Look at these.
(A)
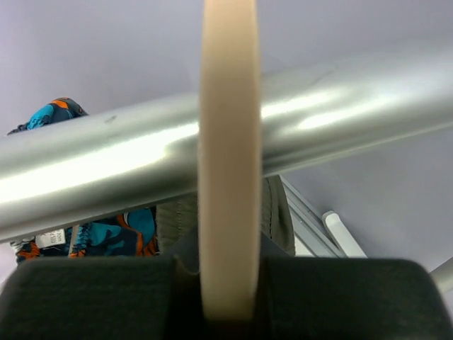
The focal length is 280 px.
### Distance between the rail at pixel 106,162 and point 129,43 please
38.3 cm

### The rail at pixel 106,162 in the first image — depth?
8.7 cm

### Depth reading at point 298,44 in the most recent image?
36.1 cm

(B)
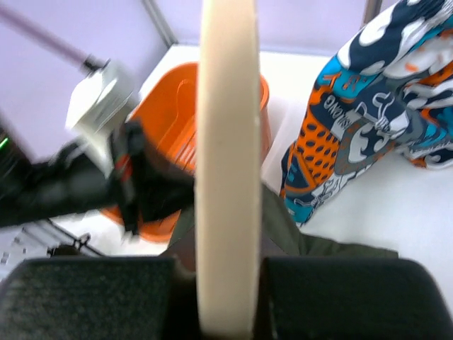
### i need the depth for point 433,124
38.9 cm

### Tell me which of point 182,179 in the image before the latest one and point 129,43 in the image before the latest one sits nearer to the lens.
Point 182,179 in the image before the latest one

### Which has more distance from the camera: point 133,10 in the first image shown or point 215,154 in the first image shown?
Point 133,10 in the first image shown

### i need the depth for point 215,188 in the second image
5.4 cm

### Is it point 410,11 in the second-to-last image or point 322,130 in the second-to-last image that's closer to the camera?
Point 322,130 in the second-to-last image

